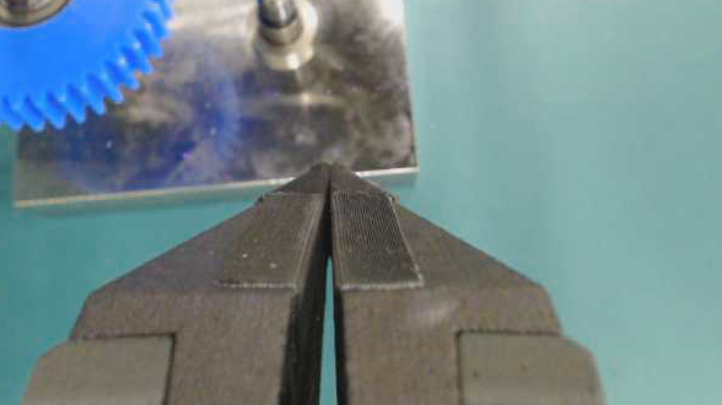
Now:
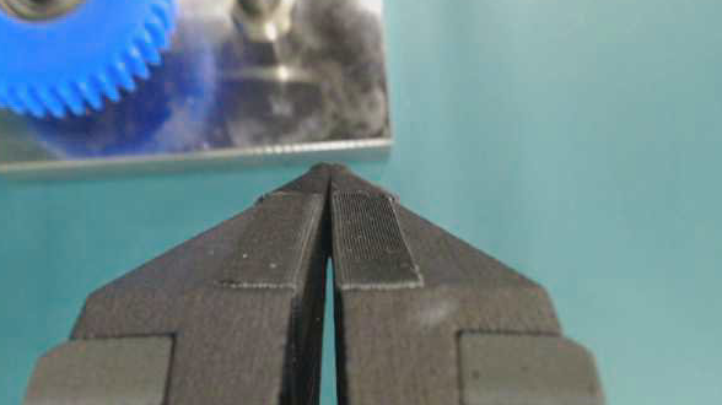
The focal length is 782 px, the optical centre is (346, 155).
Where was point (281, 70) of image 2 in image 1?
[304, 98]
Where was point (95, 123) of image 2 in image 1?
[118, 156]
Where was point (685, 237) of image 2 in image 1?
[720, 260]
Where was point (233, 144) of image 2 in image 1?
[257, 175]
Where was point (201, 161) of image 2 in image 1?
[225, 193]
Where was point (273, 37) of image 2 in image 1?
[295, 66]
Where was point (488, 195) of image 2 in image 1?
[516, 221]
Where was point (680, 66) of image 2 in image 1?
[711, 84]
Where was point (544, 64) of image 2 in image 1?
[571, 84]
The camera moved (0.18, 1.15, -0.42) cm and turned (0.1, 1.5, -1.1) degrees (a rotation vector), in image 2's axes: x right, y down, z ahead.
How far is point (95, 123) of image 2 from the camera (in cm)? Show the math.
Same point in image 1: (118, 156)
Lens distortion: small
With the camera's turn undone = (118, 156) rotated by (-0.1, -1.5, 1.1) degrees = (96, 153)
Shift in y = 153 − 123 = 30 px
Pixels from centre = 153 − 155 = -2 px
Depth = (focal length × move down − pixels from centre × move ahead) / shift = (782 × 1.15 − (-2) × (-0.42)) / 30 = (899.3 − 0.84) / 30 = 898.46 / 30 = 29.9 cm
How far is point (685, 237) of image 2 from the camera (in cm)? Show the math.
Same point in image 1: (720, 260)
Lens distortion: small
With the camera's turn undone = (720, 260) rotated by (-0.1, -1.5, 1.1) degrees = (693, 267)
Shift in y = 267 − 237 = 30 px
Pixels from centre = 267 − 155 = 112 px
Depth = (focal length × move down − pixels from centre × move ahead) / shift = (782 × 1.15 − 112 × (-0.42)) / 30 = (899.3 − (-47.04)) / 30 = 946.34 / 30 = 31.5 cm
